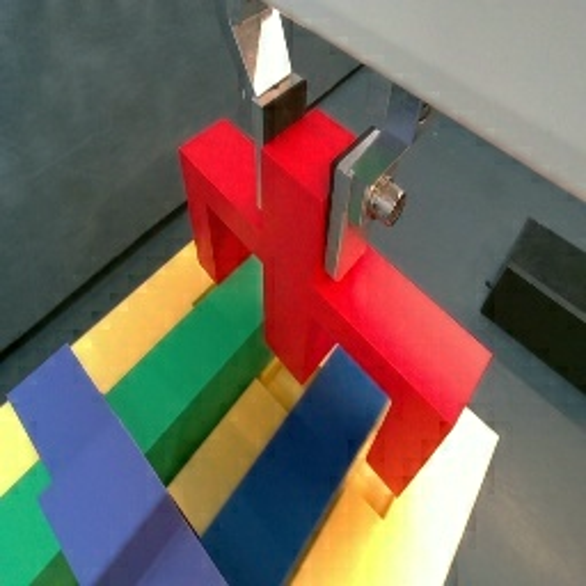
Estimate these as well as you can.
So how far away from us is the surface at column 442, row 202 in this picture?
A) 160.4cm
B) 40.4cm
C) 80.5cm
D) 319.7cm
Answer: B
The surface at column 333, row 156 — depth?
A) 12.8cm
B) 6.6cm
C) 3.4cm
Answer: A
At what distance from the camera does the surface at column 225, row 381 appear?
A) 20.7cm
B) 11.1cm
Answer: A
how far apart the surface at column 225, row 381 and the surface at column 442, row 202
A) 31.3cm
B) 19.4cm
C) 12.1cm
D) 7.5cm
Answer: A
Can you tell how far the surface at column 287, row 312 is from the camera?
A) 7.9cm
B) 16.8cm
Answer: B
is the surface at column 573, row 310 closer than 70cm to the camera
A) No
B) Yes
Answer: B
